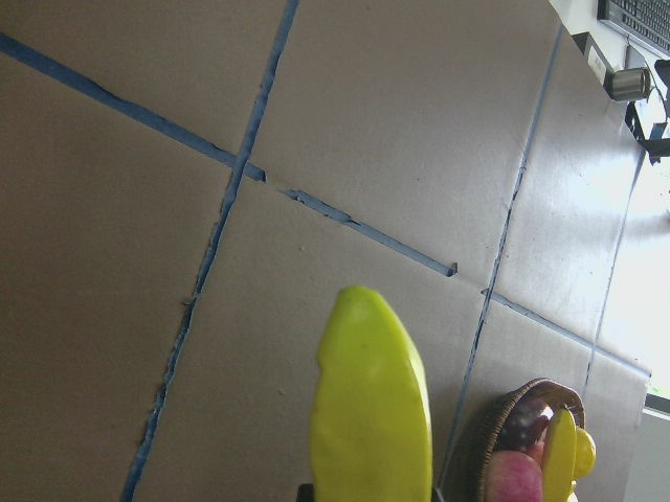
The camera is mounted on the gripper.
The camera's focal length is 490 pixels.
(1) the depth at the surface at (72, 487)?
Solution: Approximately 12.5 inches.
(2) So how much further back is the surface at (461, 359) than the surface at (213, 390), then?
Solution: Approximately 8.9 inches.
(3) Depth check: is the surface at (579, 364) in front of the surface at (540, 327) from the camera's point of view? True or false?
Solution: False.
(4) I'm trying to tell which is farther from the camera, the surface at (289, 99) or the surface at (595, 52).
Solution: The surface at (595, 52).
